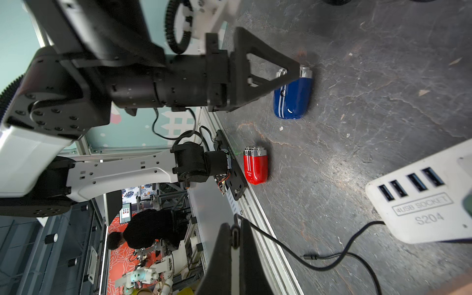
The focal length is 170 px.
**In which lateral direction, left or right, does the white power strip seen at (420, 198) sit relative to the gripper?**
right

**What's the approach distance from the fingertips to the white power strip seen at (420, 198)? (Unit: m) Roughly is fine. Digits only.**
0.03

